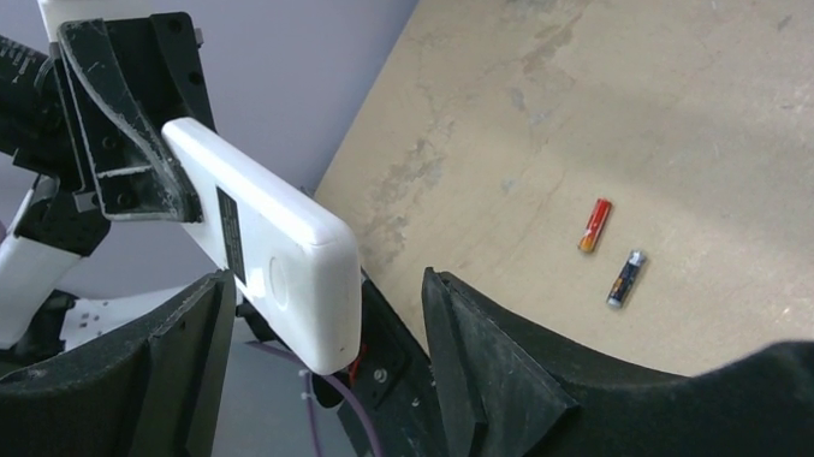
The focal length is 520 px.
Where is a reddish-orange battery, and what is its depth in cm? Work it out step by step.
Position in the image: (600, 213)
Endpoints: (584, 252), (605, 199)
Apparent size = √((605 − 584)² + (252 − 199)²) = 57 px
Actual size ≈ 4.4 cm
Depth = focal length × actual size ÷ apparent size = 520 × 4.4 ÷ 57 = 40.1 cm
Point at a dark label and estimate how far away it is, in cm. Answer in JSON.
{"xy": [229, 205], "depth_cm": 18.6}
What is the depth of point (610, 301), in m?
0.371
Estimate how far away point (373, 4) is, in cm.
76.2
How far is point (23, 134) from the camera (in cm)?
32.4
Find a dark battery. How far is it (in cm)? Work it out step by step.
Position in the image: (628, 276)
Endpoints: (611, 305), (641, 251)
Apparent size = √((641 − 611)² + (305 − 251)²) = 62 px
Actual size ≈ 4.3 cm
Depth = focal length × actual size ÷ apparent size = 520 × 4.3 ÷ 62 = 36.1 cm
